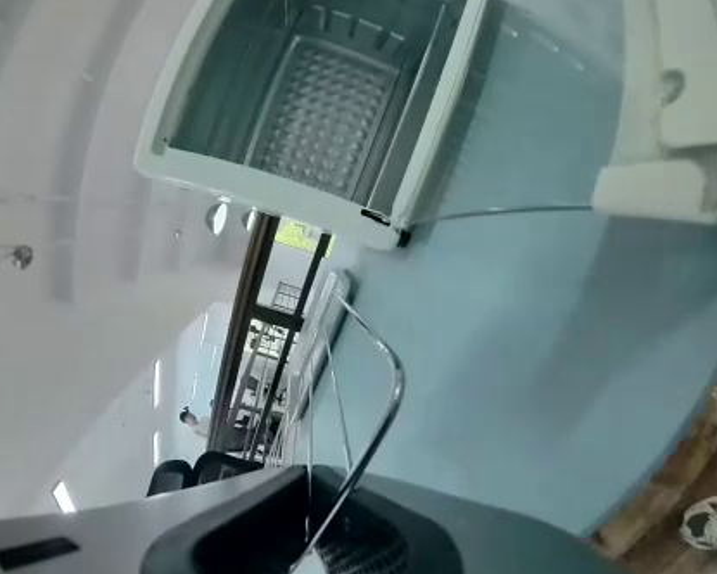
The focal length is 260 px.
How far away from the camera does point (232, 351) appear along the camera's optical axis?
0.919 metres

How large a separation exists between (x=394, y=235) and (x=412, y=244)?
39 mm

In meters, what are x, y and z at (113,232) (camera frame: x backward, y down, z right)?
(-2.872, -0.992, -3.510)

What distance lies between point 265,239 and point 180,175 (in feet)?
2.283

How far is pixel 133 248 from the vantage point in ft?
11.018

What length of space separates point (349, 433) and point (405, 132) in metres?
0.343

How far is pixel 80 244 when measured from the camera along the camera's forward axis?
7.596 feet

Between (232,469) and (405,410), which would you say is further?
(232,469)

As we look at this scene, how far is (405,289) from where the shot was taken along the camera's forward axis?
25.7cm

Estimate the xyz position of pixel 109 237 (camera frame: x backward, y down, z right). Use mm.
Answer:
(-2827, -913, -3539)

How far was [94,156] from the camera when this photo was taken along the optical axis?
2204 millimetres

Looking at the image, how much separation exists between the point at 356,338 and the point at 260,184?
0.221m

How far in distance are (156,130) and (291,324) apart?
0.835 metres

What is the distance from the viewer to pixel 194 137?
8.91 inches

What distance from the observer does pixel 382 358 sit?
25.9 cm

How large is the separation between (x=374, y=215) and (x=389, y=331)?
0.109 m

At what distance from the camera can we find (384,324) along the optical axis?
272 mm

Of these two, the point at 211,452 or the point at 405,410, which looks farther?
the point at 211,452

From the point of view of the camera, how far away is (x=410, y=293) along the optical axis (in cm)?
24.5

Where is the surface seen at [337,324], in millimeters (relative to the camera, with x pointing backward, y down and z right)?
(-419, 59, -33)
